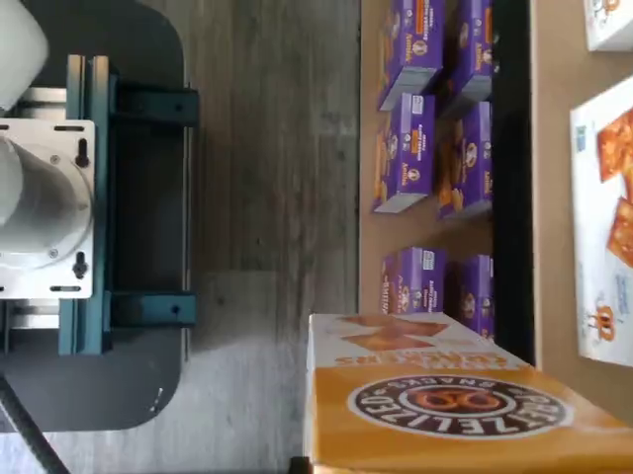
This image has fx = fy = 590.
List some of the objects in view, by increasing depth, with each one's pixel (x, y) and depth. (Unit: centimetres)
1. cardboard box: [602, 126], 31.3 cm
2. purple snack box: [417, 280], 78.3 cm
3. purple snack box: [477, 309], 79.3 cm
4. purple snack box: [406, 145], 80.1 cm
5. purple snack box: [411, 35], 81.3 cm
6. purple snack box: [476, 151], 82.6 cm
7. purple snack box: [471, 79], 83.9 cm
8. cardboard box: [465, 81], 85.5 cm
9. cardboard box: [465, 157], 87.1 cm

